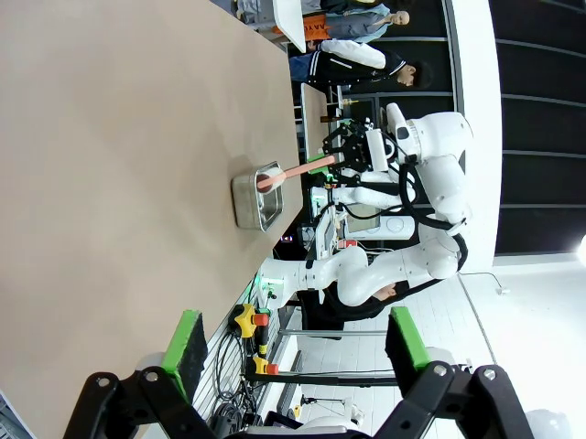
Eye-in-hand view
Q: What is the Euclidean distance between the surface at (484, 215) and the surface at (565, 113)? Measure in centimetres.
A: 189.8 cm
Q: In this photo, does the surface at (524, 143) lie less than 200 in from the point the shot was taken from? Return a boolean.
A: true
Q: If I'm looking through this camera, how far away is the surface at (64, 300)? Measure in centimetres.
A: 25.2 cm
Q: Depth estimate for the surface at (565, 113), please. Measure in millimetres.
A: 3195 mm
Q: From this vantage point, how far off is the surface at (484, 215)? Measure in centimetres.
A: 391.2 cm
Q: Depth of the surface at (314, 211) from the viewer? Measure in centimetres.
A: 230.2 cm
